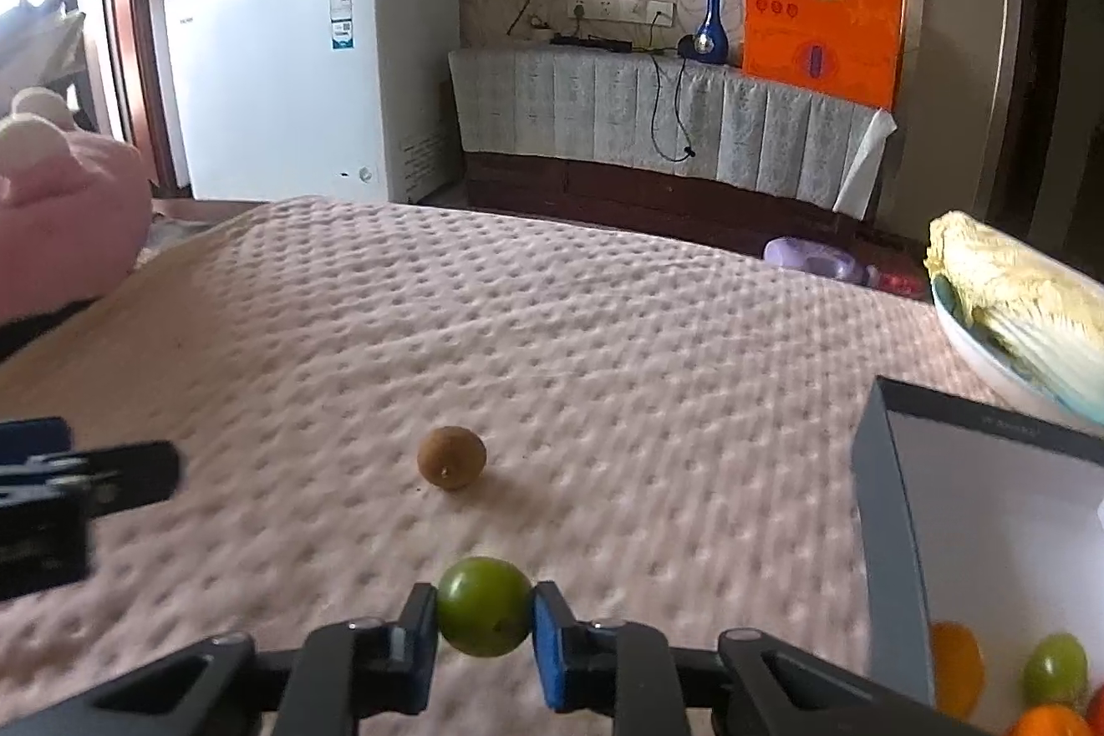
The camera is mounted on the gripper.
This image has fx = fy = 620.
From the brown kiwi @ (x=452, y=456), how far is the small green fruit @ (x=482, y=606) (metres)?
It's about 0.108 m.
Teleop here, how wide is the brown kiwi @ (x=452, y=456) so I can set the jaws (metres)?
Just about 0.026 m.
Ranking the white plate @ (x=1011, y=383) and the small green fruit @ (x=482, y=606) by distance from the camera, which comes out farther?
The farther one is the white plate.
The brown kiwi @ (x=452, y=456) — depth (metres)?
Maybe 0.233 m.
